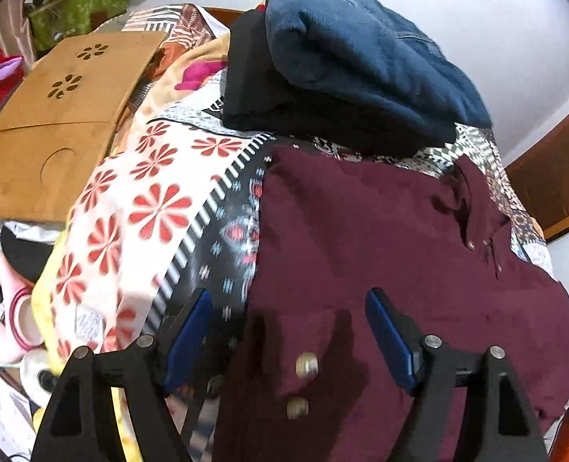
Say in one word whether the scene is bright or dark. Bright
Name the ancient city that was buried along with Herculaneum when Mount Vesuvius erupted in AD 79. The city was Pompeii.
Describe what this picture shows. A two-fingered gripper with black and blue fingers hovers over a maroon garment spread on patterned fabrics, with folded dark clothes and denim behind it and a brown panel at the upper left.
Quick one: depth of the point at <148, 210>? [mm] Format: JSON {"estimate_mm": 133}
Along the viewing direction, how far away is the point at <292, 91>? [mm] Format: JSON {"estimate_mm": 180}
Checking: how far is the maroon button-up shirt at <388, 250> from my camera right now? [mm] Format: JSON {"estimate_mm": 161}
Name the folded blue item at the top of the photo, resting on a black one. It looks like a folded piece of blue denim clothing.
